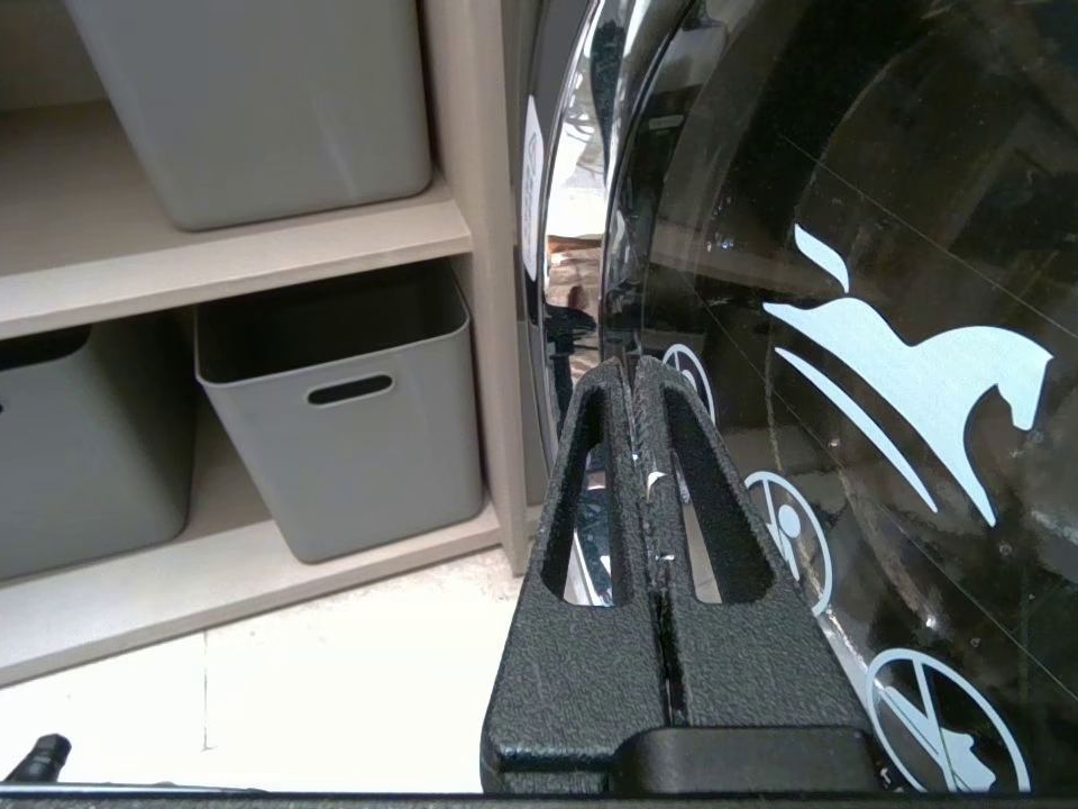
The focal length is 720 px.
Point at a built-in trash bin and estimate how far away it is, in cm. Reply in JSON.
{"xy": [385, 475], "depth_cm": 77.1}
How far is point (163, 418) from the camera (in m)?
0.840
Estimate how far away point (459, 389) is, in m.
0.730
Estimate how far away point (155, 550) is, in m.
0.844
